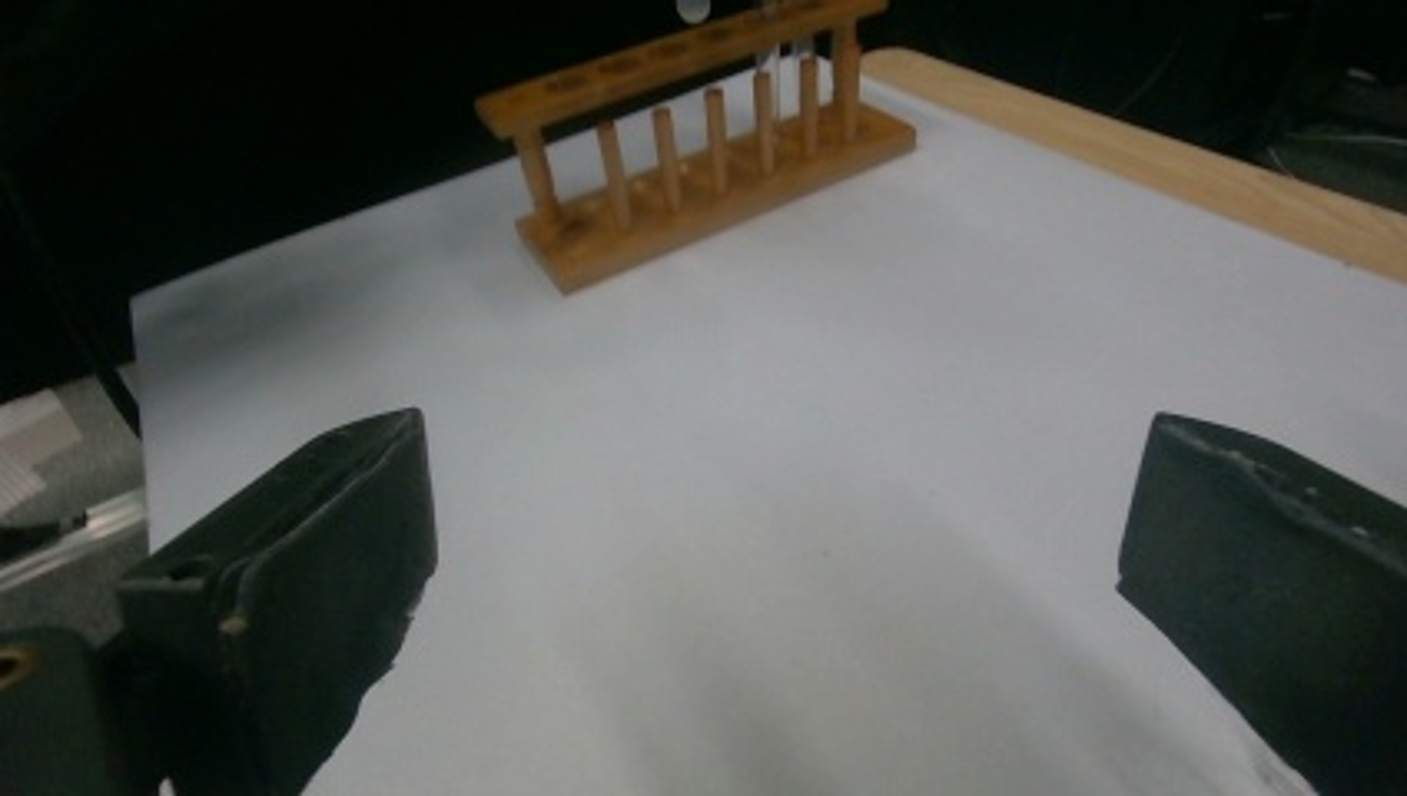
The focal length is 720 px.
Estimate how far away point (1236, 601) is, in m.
0.075
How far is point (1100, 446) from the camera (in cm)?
27.0
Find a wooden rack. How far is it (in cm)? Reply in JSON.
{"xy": [592, 233], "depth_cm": 39.3}
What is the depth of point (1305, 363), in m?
0.288
